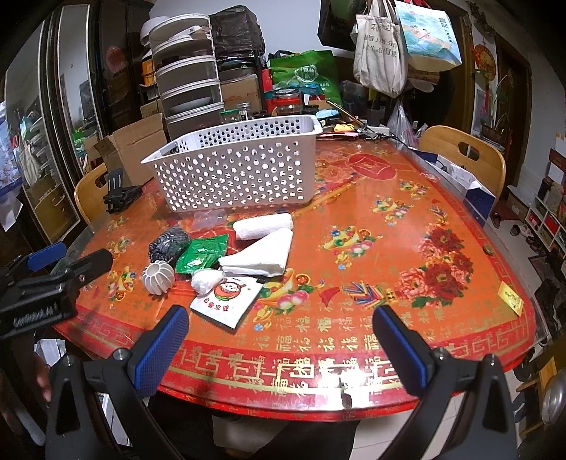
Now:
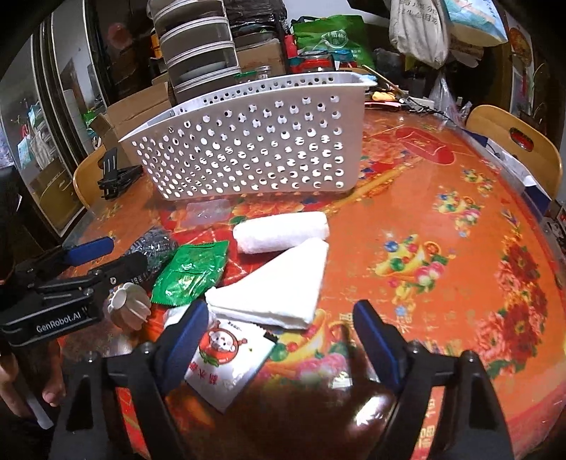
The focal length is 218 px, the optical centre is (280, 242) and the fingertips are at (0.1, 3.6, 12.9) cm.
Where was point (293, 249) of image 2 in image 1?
[270, 234]
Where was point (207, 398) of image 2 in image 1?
[221, 320]
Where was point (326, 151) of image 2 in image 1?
[291, 177]
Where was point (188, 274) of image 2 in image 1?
[202, 254]
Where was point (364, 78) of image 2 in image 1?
[317, 125]
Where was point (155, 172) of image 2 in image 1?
[169, 190]
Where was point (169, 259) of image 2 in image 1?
[186, 247]
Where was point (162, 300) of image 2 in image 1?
[184, 271]
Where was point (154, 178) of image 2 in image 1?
[166, 194]
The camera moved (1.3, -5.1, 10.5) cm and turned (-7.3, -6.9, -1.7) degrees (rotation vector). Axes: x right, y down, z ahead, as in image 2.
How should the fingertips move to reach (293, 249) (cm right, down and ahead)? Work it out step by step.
Match in image 1: (270, 234)
Lens distortion: small
With the camera's turn undone = (270, 234) rotated by (7.3, 6.9, 1.7) degrees = (297, 206)
Shift in y = 206 - 249 = -43 px
Pixels from centre = 206 - 242 = -36 px
Depth = (focal length * move down - pixels from centre * move ahead) / shift = (218 * (-5.1) - (-36) * 10.5) / (-43) = (-1111.8 - (-378)) / (-43) = -733.8 / (-43) = 17.1 cm
Right of the camera = (x - centre x) * depth / focal length = (293 - 280) * 17.1 / 218 = 1.0 cm
Down from the camera = (y - centre y) * depth / focal length = (249 - 242) * 17.1 / 218 = 0.5 cm
From the fingertips = (right, down, depth) - fingertips = (1.0, 0.5, 17.1) - (0.1, 3.6, 12.9) = (0.9, -3.1, 4.2) cm
Between the fingers? no
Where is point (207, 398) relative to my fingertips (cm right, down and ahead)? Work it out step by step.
Match in image 1: (221, 320)
Lens distortion: too large to triangulate
Estimated depth ~ 11.0 cm
Right of the camera ~ -4.7 cm
Down from the camera ~ 10.2 cm
From the fingertips = (right, down, depth) - fingertips = (-4.7, 10.2, 11.0) - (0.1, 3.6, 12.9) = (-4.8, 6.6, -1.9) cm
Between the fingers? no
